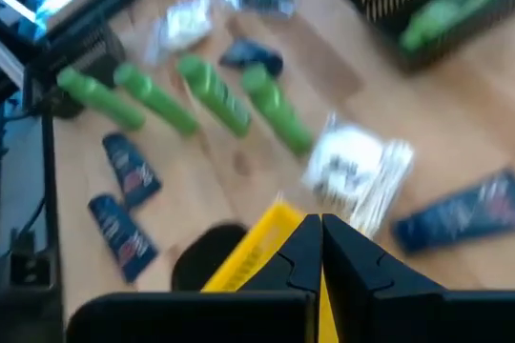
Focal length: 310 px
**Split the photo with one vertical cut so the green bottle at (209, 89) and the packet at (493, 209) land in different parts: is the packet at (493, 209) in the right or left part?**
right

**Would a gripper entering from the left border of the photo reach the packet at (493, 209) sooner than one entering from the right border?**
no

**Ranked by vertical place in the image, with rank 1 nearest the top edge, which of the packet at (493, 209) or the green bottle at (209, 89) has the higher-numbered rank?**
the packet

